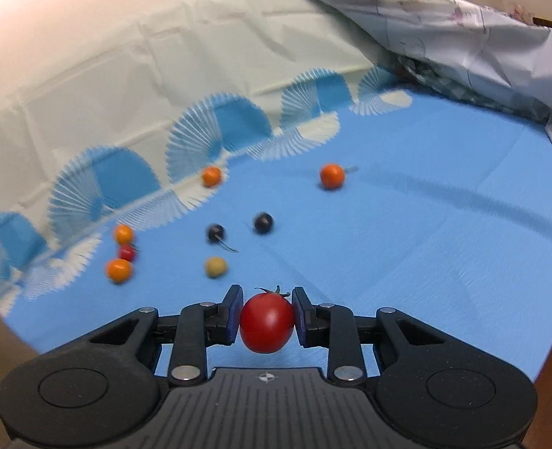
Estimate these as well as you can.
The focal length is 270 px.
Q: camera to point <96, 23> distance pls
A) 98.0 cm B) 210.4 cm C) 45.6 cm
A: C) 45.6 cm
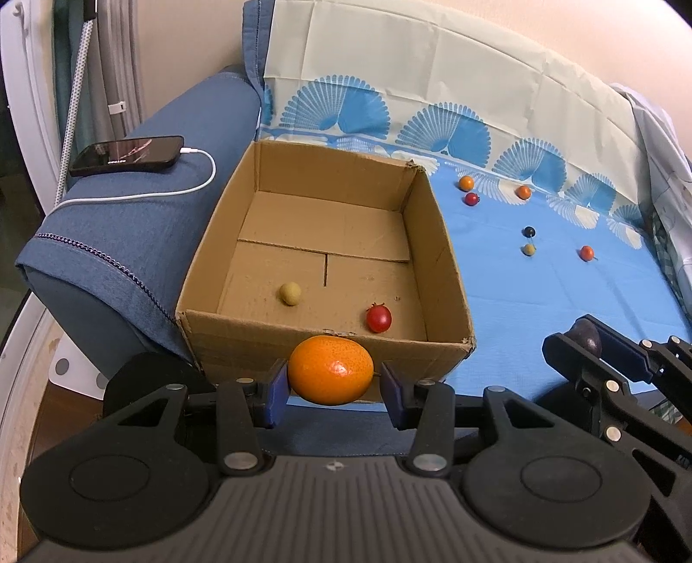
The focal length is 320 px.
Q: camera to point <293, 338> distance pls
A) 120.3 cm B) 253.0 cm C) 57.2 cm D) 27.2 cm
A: D) 27.2 cm
